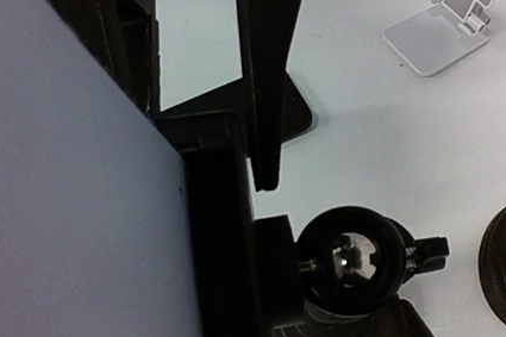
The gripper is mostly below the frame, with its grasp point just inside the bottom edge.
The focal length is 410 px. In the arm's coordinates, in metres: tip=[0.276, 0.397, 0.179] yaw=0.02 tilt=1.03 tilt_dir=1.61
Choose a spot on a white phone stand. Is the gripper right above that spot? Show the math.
White phone stand: at (451, 29)
Going straight down, the gripper lands at: (270, 333)
Error right in the picture ≈ 0.182 m
Error up in the picture ≈ 0.282 m
Picture right, in the arm's axes = (cos(yaw), sin(yaw)) = (cos(0.02), sin(0.02)) = (1.000, 0.020)
Picture up, in the arm's axes = (-sin(yaw), cos(yaw)) = (-0.020, 1.000)
Move = error right · picture right + error up · picture up = 0.182 · (1.000, 0.020) + 0.282 · (-0.020, 1.000) = (0.176, 0.286) m
New position = tip + move = (0.276, 0.397) + (0.176, 0.286) = (0.452, 0.683) m
Length of the move = √(0.176² + 0.286²) = 0.336 m
Lined up (within 0.02 m)? 0.336 ≥ 0.02, so no
